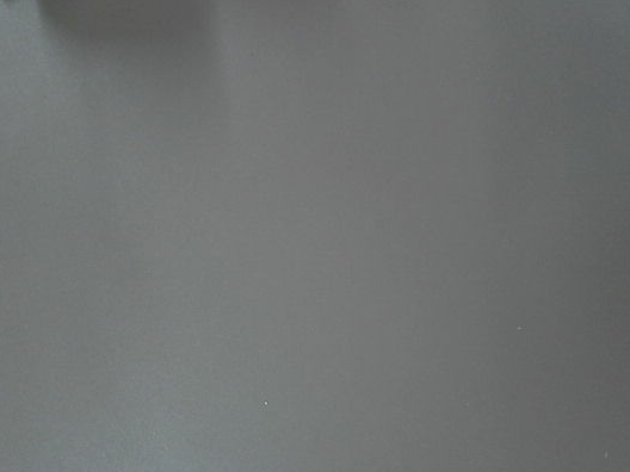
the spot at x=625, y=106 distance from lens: 0.323 m
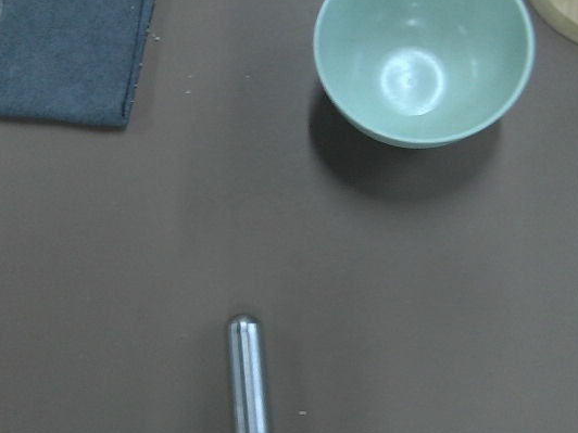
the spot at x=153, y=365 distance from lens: 0.344 m
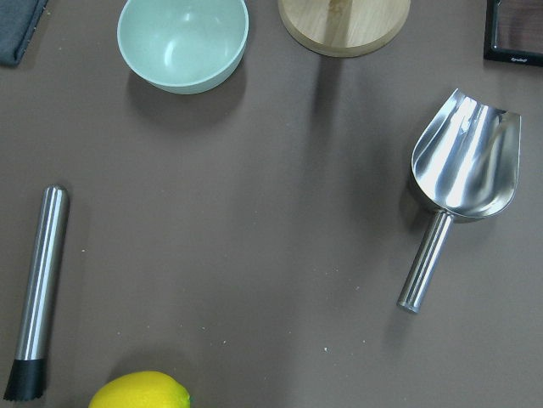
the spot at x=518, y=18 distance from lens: 0.422 m
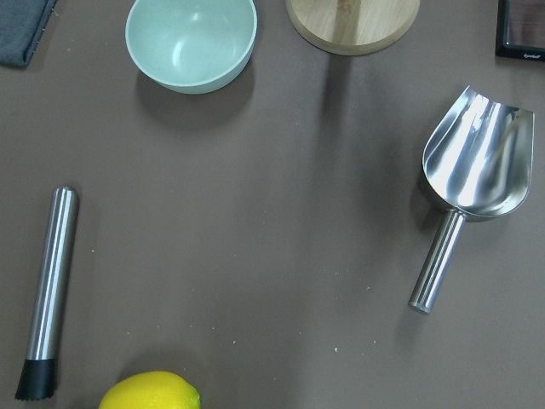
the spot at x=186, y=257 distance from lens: 0.402 m
